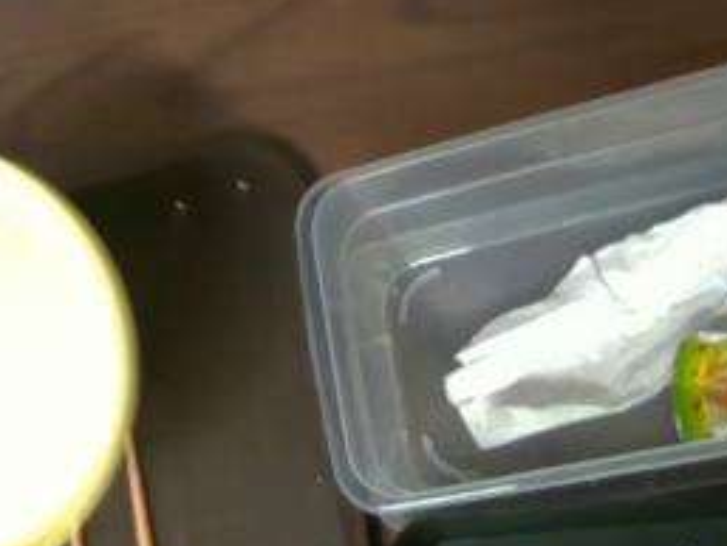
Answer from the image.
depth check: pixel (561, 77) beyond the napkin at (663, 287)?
Yes.
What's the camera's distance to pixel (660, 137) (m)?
That's 0.400m.
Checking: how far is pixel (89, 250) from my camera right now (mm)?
Approximately 362mm.
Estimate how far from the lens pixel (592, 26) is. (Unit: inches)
Approximately 18.3in.
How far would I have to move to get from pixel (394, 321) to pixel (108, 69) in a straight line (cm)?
23.1cm
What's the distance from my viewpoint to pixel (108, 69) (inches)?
About 20.8in from the camera.
